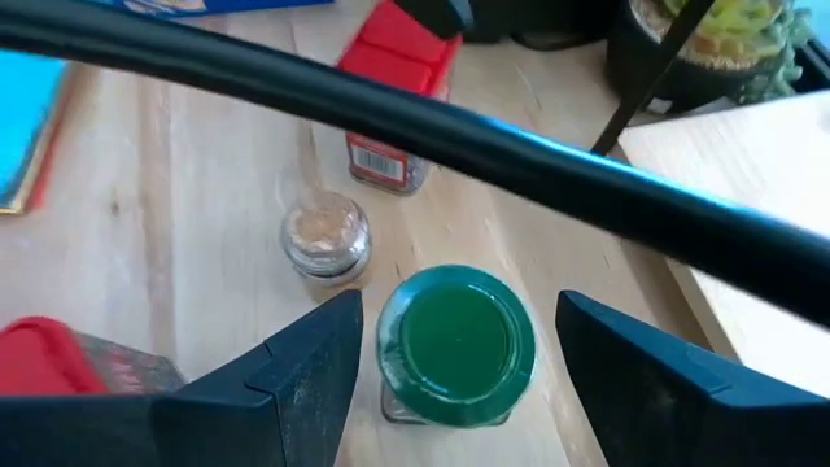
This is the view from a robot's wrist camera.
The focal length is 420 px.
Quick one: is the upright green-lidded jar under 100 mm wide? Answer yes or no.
Yes
